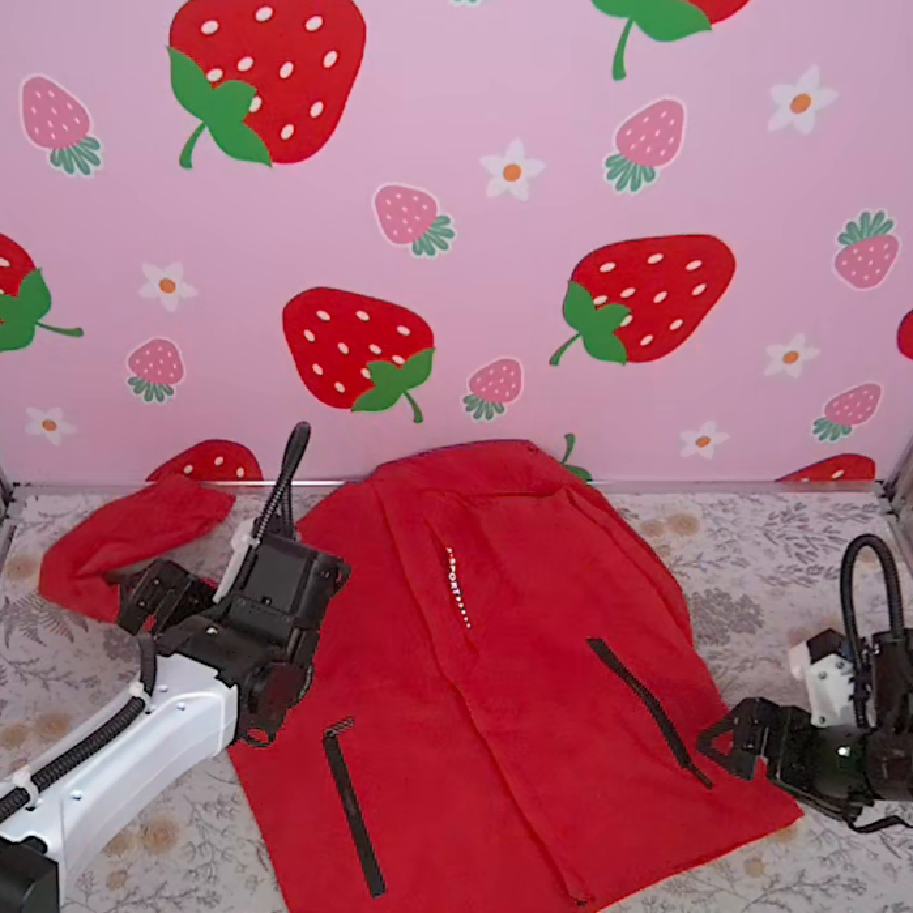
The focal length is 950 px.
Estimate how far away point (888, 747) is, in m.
0.664
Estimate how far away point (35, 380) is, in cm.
111.8
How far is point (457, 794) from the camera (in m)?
0.946
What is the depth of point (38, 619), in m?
1.103
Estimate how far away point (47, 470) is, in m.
1.240
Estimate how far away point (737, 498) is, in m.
1.229
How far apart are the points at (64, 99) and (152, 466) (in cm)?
46.3
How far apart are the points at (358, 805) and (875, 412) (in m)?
0.804
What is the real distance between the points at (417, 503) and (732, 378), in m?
0.408
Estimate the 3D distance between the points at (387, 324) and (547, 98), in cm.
29.1
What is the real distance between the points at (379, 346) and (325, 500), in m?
0.191
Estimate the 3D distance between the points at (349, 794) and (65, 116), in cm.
71.2
